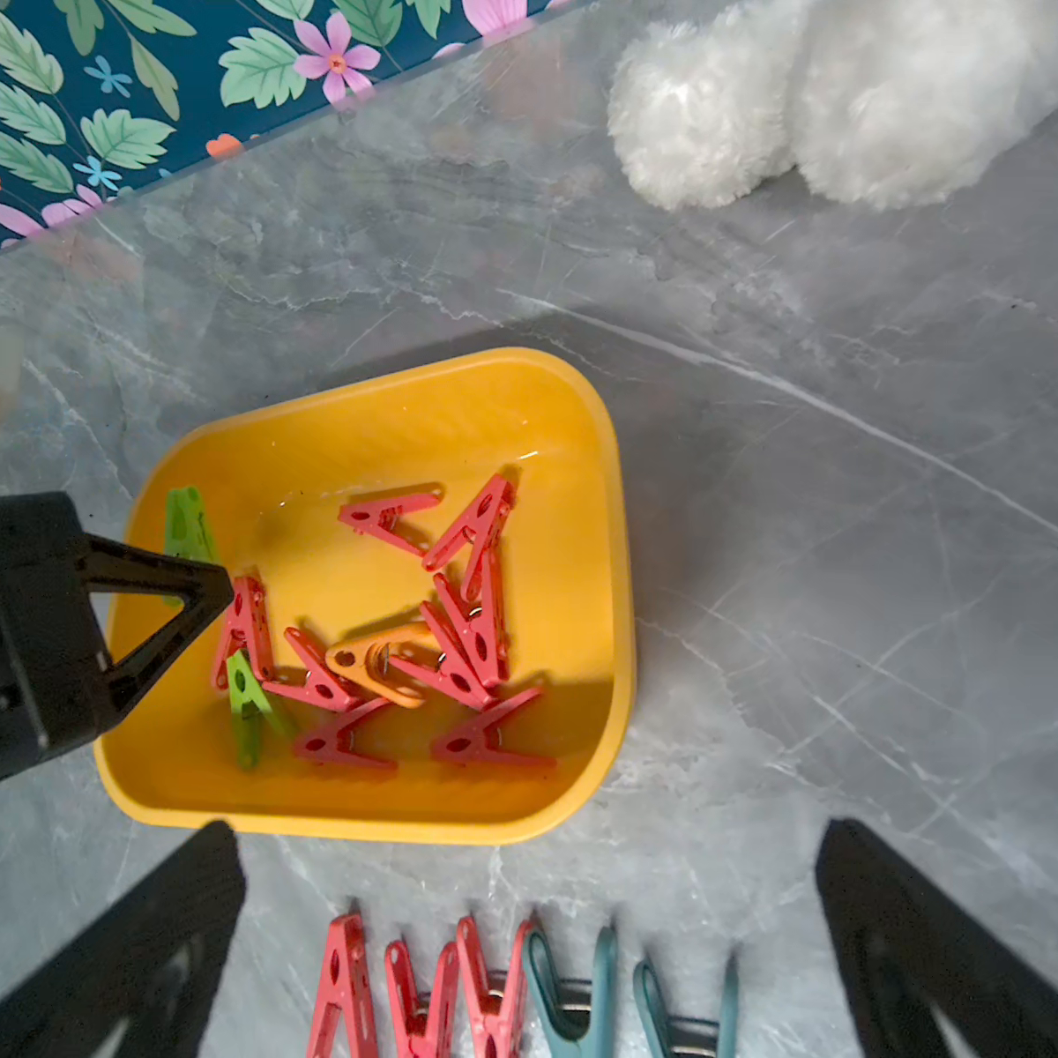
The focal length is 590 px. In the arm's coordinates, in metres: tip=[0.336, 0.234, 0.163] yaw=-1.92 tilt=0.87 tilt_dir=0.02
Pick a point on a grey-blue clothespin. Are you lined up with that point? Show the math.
Grey-blue clothespin: pixel (651, 1004)
Going straight down, the gripper lands at: (674, 784)
Error right in the image ≈ -0.013 m
Error up in the image ≈ -0.067 m
Image right, in the arm's axes = (cos(yaw), sin(yaw)) = (cos(-1.92), sin(-1.92)) = (-0.342, -0.940)
Image up, in the arm's axes = (-sin(yaw), cos(yaw)) = (0.940, -0.342)
Move = error right × image right + error up × image up = -0.013 × (-0.342, -0.940) + (-0.067) × (0.940, -0.342) = (-0.059, 0.035) m
Target = tip + move = (0.336, 0.234) + (-0.059, 0.035) = (0.277, 0.269) m
Distance to move = √((-0.059)² + 0.035²) = 0.069 m
Lined up (within 0.02 m)? 0.069 ≥ 0.02, so no
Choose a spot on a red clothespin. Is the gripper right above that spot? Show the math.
Red clothespin: pixel (345, 989)
Going straight down, the gripper lands at: (674, 784)
Error right in the image ≈ -0.138 m
Error up in the image ≈ -0.077 m
Image right, in the arm's axes = (cos(yaw), sin(yaw)) = (cos(-1.92), sin(-1.92)) = (-0.342, -0.940)
Image up, in the arm's axes = (-sin(yaw), cos(yaw)) = (0.940, -0.342)
Move = error right × image right + error up × image up = -0.138 × (-0.342, -0.940) + (-0.077) × (0.940, -0.342) = (-0.025, 0.156) m
Target = tip + move = (0.336, 0.234) + (-0.025, 0.156) = (0.311, 0.390) m
Distance to move = √((-0.025)² + 0.156²) = 0.158 m
Lined up (within 0.02 m)? 0.158 ≥ 0.02, so no
